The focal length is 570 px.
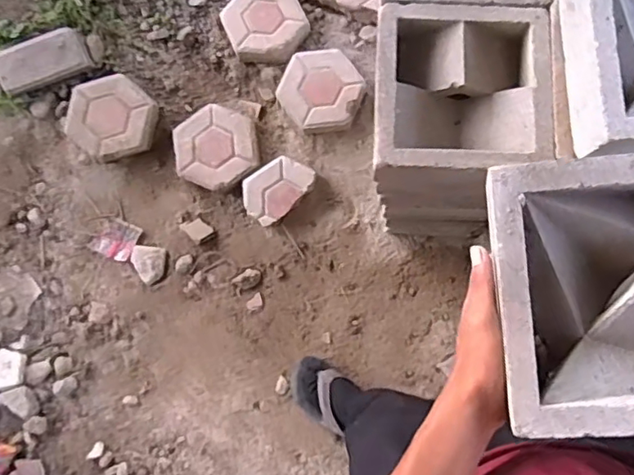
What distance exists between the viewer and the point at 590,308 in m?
0.457

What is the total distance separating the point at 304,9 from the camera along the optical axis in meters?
1.443

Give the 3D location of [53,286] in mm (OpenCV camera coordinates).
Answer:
(-627, 110, 1490)

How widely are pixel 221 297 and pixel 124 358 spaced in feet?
0.858

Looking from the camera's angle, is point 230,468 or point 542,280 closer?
point 542,280

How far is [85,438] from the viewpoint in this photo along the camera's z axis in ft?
4.756

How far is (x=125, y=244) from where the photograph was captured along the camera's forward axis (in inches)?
58.43

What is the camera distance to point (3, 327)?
4.865ft

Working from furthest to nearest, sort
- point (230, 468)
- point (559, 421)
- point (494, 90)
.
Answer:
1. point (230, 468)
2. point (494, 90)
3. point (559, 421)

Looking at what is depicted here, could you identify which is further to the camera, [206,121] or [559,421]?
[206,121]

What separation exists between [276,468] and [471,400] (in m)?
1.056

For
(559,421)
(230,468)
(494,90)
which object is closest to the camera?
(559,421)

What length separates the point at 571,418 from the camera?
0.404 metres

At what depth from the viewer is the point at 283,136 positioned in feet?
4.759

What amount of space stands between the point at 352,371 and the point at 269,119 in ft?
2.153

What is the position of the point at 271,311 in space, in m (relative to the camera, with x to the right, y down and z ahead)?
(-0.105, 0.177, 1.447)

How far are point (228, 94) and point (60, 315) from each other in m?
0.669

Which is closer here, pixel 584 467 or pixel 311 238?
pixel 584 467

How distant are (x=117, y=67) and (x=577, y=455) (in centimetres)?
139.6

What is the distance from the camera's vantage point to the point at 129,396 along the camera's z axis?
1.457 metres

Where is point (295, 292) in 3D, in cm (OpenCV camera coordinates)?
(-4.6, 13.1, 144.3)

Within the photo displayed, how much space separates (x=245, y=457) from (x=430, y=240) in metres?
0.658

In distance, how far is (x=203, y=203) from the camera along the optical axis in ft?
4.818
